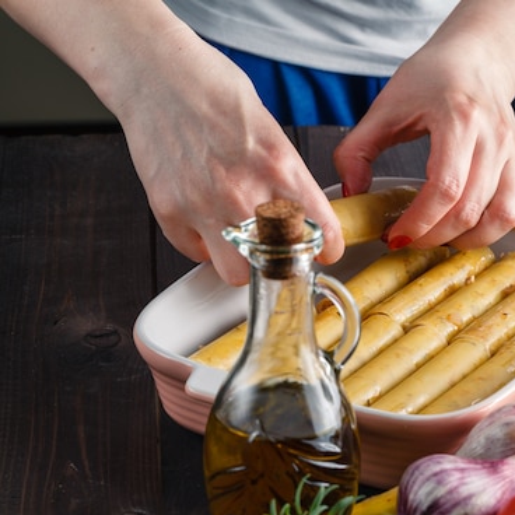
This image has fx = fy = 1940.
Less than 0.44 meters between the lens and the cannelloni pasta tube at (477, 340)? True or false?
False
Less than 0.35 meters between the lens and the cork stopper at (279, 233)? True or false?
False
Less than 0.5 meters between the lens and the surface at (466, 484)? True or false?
False
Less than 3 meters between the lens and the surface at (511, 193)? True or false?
True
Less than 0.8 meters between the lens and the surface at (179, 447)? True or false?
False
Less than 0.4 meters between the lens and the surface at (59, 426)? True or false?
False
